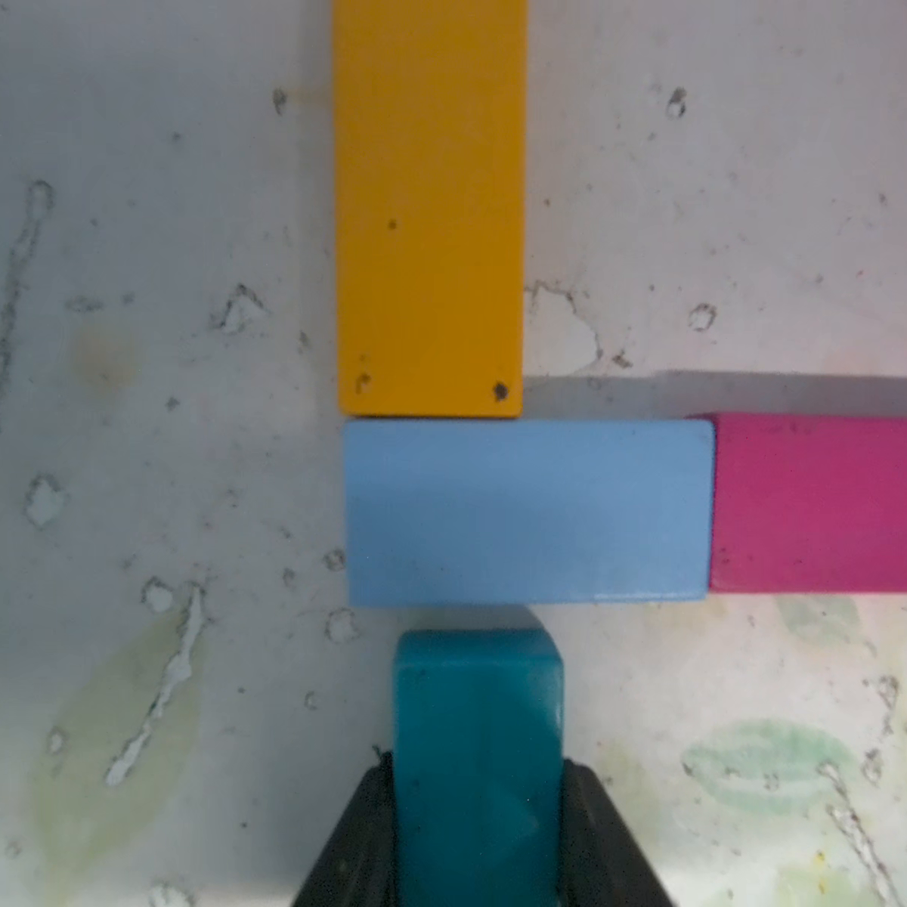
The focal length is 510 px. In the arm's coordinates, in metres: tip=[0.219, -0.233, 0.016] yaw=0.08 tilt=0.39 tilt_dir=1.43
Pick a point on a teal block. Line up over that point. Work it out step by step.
Teal block: pixel (478, 754)
Going straight down, the gripper lands at: (481, 761)
Error right in the picture ≈ -0.002 m
Error up in the picture ≈ 0.010 m
Picture right, in the arm's axes = (cos(yaw), sin(yaw)) = (cos(0.08), sin(0.08)) = (0.997, 0.080)
Picture up, in the arm's axes = (-sin(yaw), cos(yaw)) = (-0.080, 0.997)
Move = error right · picture right + error up · picture up = -0.002 · (0.997, 0.080) + 0.010 · (-0.080, 0.997) = (-0.003, 0.010) m
Target = tip + move = (0.219, -0.233) + (-0.003, 0.010) = (0.216, -0.223) m
Distance to move = √((-0.003)² + 0.010²) = 0.010 m
Lined up already (within 0.02 m)? 0.010 < 0.02, so yes
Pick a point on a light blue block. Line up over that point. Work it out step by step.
Light blue block: pixel (528, 513)
Going straight down, the gripper lands at: (481, 761)
Error right in the picture ≈ 0.007 m
Error up in the picture ≈ 0.046 m
Picture right, in the arm's axes = (cos(yaw), sin(yaw)) = (cos(0.08), sin(0.08)) = (0.997, 0.080)
Picture up, in the arm's axes = (-sin(yaw), cos(yaw)) = (-0.080, 0.997)
Move = error right · picture right + error up · picture up = 0.007 · (0.997, 0.080) + 0.046 · (-0.080, 0.997) = (0.003, 0.046) m
Target = tip + move = (0.219, -0.233) + (0.003, 0.046) = (0.222, -0.187) m
Distance to move = √(0.003² + 0.046²) = 0.046 m
Lined up already (within 0.02 m)? 0.046 ≥ 0.02, so no
